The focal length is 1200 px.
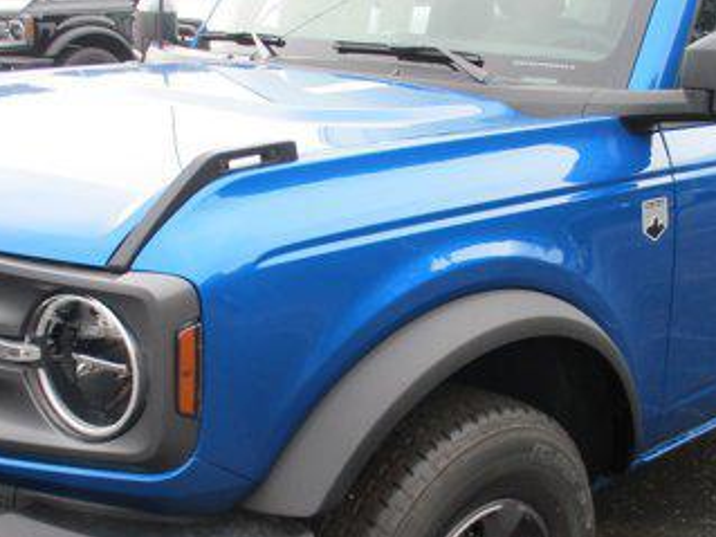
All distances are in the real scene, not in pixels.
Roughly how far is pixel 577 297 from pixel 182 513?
0.99m

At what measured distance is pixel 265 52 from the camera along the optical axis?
3.51 m

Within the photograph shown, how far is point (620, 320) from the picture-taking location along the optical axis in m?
2.61

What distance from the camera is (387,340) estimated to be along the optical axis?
2.11 meters

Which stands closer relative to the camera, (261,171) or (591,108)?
(261,171)

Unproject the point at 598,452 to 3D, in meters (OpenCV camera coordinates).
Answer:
(0.58, 0.44, 2.86)

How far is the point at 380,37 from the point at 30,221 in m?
1.56

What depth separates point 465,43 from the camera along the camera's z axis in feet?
10.2

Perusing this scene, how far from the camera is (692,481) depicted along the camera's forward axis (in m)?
4.11

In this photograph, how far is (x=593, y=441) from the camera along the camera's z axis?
2839 millimetres

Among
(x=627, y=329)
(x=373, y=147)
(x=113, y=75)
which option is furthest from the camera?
(x=113, y=75)

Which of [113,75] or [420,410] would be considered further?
[113,75]

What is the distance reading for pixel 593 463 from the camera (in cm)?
288

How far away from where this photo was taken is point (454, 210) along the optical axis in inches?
87.3

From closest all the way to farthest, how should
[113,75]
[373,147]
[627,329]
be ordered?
1. [373,147]
2. [627,329]
3. [113,75]

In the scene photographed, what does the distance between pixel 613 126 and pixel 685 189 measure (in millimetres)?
269

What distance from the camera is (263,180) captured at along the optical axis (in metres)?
1.97

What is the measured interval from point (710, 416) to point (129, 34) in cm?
976

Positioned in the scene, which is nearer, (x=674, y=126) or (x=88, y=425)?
(x=88, y=425)

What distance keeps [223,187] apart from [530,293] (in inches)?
28.9

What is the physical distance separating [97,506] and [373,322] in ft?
1.83

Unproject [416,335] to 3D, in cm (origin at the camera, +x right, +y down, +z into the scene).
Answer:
(10, 12, 214)

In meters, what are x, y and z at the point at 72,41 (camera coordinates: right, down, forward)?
(-2.70, -2.14, 11.48)
